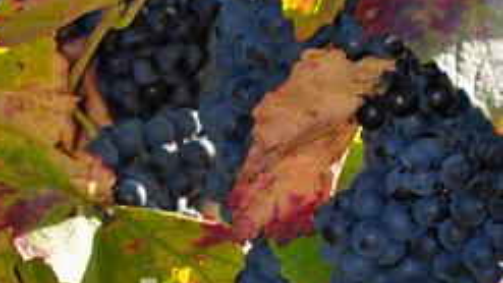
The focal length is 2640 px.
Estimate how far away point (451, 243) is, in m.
0.981
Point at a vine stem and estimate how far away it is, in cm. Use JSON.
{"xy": [106, 27], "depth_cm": 111.8}
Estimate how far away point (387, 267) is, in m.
0.990
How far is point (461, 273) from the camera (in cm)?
98.5
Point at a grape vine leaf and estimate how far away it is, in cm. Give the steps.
Location: (137, 253)
Endpoints: (17, 247), (241, 257)
Size in the image = √((241 − 17)² + (257 − 247)²) = 224 px
Physical size ≈ 9.2 cm
Depth = focal length × physical size ÷ size in the image = 2640 × 9.2 ÷ 224 = 108.4 cm
